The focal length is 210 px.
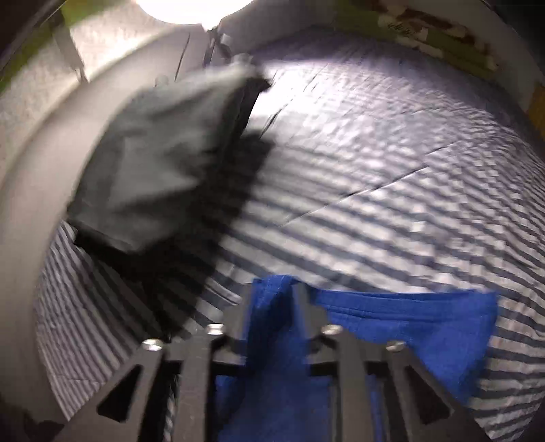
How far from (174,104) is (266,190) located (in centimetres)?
17.4

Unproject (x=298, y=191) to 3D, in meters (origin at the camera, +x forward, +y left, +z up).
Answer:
(0.218, -0.027, 0.047)

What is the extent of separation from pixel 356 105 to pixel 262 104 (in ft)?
0.53

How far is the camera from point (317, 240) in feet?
0.62

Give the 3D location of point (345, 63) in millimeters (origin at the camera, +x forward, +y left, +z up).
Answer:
(388, -188, 450)

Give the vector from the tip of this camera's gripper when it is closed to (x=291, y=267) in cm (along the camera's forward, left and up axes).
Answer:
(5.5, -1.5, 0.9)

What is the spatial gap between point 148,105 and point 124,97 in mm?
271

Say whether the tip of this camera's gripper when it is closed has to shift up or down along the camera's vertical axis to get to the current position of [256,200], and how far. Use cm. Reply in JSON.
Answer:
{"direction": "up", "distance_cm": 7.4}

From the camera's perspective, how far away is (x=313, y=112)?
0.28m

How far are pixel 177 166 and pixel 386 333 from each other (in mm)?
228

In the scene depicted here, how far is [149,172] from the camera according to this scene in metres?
0.18

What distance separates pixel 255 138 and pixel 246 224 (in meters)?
0.14

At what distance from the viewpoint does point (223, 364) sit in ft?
0.21

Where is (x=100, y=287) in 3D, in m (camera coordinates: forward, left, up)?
(0.212, 0.238, -0.071)

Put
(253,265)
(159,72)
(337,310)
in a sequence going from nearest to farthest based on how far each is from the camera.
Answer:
(337,310) → (253,265) → (159,72)

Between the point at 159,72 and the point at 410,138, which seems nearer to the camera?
the point at 410,138

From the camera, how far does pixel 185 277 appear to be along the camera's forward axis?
19.7cm

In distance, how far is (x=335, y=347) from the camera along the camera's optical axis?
71 millimetres

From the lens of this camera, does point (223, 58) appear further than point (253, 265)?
Yes

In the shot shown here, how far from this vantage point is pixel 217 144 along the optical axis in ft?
0.59

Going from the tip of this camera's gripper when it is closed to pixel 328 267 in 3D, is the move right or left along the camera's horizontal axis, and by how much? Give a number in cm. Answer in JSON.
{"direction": "right", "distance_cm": 4.6}

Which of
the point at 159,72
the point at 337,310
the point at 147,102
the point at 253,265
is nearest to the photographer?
the point at 337,310

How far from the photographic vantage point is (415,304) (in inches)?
5.13

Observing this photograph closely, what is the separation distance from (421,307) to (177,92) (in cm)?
37.2

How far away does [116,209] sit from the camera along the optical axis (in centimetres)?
16.0

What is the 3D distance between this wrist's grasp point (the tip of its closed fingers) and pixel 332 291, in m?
0.06

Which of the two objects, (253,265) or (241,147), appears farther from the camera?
(241,147)
